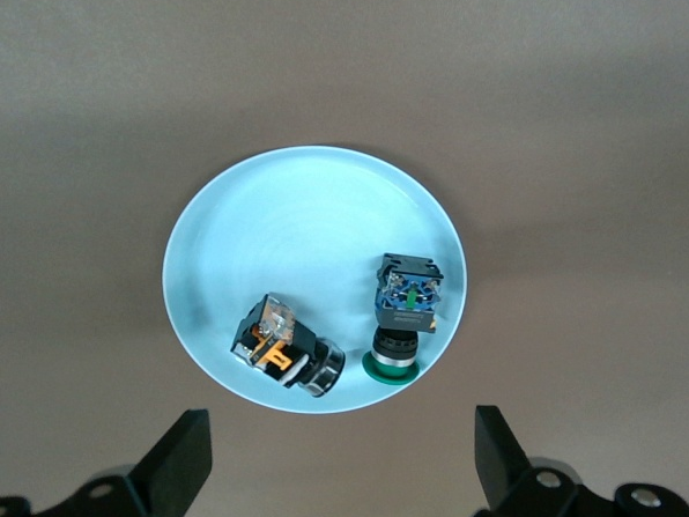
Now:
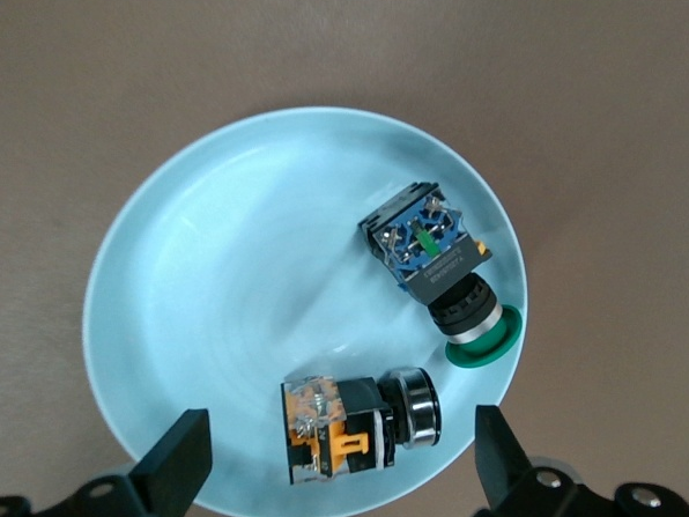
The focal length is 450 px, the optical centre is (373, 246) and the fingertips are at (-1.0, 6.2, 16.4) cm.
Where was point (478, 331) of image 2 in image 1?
[390, 362]
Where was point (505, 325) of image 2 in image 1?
[406, 371]
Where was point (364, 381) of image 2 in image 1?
[310, 332]
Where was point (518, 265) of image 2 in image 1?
[441, 347]
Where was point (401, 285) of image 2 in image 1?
[377, 305]
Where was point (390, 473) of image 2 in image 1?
[281, 390]
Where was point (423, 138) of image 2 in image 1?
[457, 246]
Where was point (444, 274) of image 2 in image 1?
[404, 321]
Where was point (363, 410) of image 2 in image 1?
[301, 348]
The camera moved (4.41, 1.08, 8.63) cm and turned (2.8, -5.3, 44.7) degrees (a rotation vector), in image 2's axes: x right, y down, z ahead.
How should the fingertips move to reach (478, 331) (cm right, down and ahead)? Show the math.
In image 1: (390, 362)
Lens distortion: small
With the camera's turn undone = (390, 362) rotated by (-2.8, 5.3, -44.7) degrees = (516, 323)
Shift in x = 516 - 478 = 38 px
Pixels from centre = 516 - 373 = 143 px
Depth = (focal length · move right - pixels from centre · move ahead) / shift = (450 · 4.41 - 143 · 8.63) / 38 = (1984.5 - 1234.09) / 38 = 750.41 / 38 = 19.7 cm
Right of the camera = (x - centre x) · depth / focal length = (478 - 373) · 19.7 / 450 = 4.6 cm
Down from the camera = (y - centre y) · depth / focal length = (331 - 246) · 19.7 / 450 = 3.7 cm
Offset = (right, down, depth) - fingertips = (4.6, 3.7, 19.7) - (-1.0, 6.2, 16.4) = (5.6, -2.5, 3.3) cm
Between the fingers? no
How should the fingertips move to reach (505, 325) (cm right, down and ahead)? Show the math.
In image 1: (406, 371)
Lens distortion: small
With the camera's turn undone = (406, 371) rotated by (-2.8, 5.3, -44.7) degrees = (535, 318)
Shift in x = 535 - 505 = 30 px
Pixels from centre = 535 - 373 = 162 px
Depth = (focal length · move right - pixels from centre · move ahead) / shift = (450 · 4.41 - 162 · 8.63) / 30 = (1984.5 - 1398.06) / 30 = 586.44 / 30 = 19.5 cm
Right of the camera = (x - centre x) · depth / focal length = (505 - 373) · 19.5 / 450 = 5.7 cm
Down from the camera = (y - centre y) · depth / focal length = (325 - 246) · 19.5 / 450 = 3.4 cm
Offset = (right, down, depth) - fingertips = (5.7, 3.4, 19.5) - (-1.0, 6.2, 16.4) = (6.7, -2.8, 3.1) cm
Between the fingers? no
